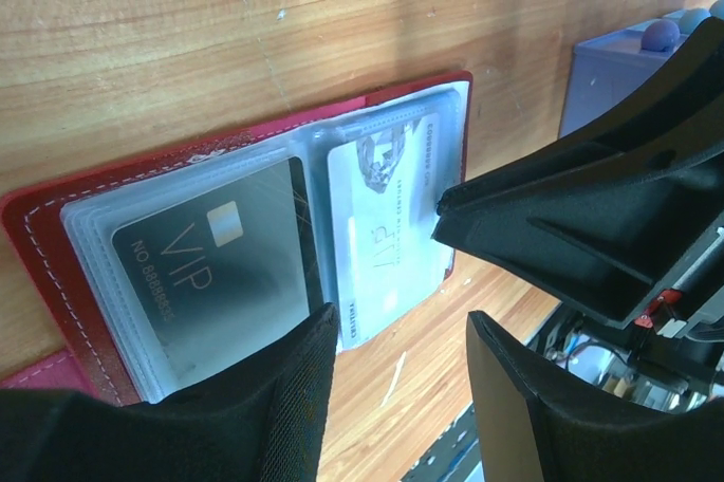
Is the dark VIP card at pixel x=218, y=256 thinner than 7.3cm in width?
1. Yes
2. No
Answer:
1
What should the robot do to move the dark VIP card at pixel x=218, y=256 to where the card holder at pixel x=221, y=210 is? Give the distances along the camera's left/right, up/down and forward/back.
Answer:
right by 0.3cm, up by 1.2cm, back by 0.5cm
